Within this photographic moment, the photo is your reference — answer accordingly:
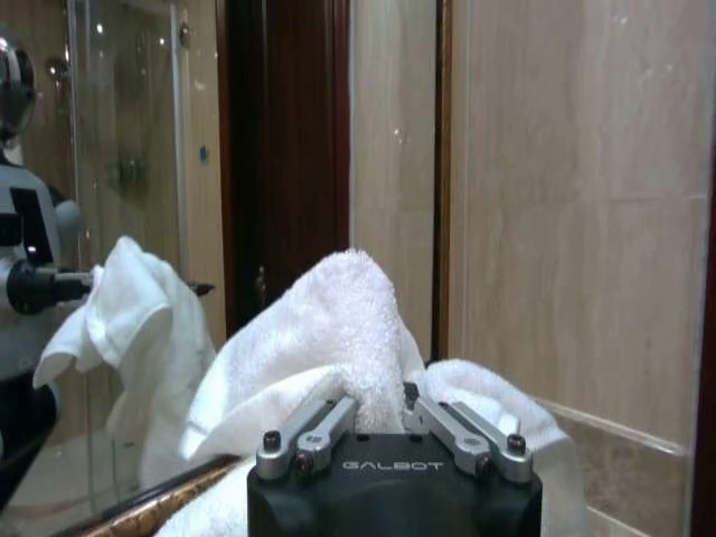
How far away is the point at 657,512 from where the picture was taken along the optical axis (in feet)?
1.81

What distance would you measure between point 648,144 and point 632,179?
43mm

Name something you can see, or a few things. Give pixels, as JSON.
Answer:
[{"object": "towel", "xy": [336, 337]}]

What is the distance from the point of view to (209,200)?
161.8cm

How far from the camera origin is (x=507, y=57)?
2.341 feet

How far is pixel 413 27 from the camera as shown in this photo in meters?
0.85

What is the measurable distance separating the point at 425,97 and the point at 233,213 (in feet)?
2.98

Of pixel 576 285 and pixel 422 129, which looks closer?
pixel 576 285

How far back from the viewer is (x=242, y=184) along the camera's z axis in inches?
57.93

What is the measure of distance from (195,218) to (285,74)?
2.257 feet

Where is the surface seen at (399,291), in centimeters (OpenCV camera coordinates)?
(9.0, 3.8, 89.3)

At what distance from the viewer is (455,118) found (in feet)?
2.55

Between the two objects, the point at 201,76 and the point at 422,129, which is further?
the point at 201,76

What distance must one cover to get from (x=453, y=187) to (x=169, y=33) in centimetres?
166.4

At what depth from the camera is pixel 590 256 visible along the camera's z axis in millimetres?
621

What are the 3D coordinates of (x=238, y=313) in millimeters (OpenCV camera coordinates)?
(-507, 131, 1472)

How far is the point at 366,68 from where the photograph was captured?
949mm

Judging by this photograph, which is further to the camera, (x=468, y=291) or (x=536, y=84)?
(x=468, y=291)
